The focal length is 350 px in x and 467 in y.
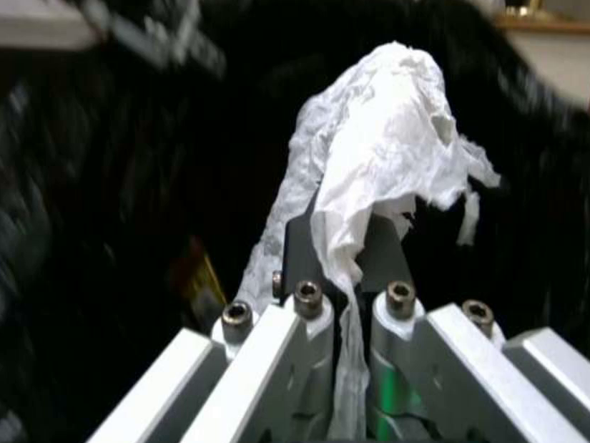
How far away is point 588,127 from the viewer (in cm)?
15.0

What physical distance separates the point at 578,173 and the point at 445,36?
0.266ft

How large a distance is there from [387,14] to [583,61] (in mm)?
873

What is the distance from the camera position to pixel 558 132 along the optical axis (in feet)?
0.519

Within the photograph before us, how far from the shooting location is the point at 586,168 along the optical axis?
0.152m

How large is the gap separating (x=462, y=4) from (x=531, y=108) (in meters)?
0.053

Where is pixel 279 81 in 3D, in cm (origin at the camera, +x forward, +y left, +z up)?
(20.9, 0.9, 6.2)

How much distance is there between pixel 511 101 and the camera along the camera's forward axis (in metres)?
0.170

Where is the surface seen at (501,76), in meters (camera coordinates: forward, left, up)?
(0.172, -0.104, 0.055)

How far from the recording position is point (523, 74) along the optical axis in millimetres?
168

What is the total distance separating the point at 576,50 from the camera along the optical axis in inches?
30.93

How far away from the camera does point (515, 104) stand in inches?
6.69

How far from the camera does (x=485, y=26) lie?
0.174m

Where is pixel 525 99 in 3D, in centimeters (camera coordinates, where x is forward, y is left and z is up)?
(16.6, -11.3, 4.5)

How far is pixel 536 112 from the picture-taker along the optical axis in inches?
6.43
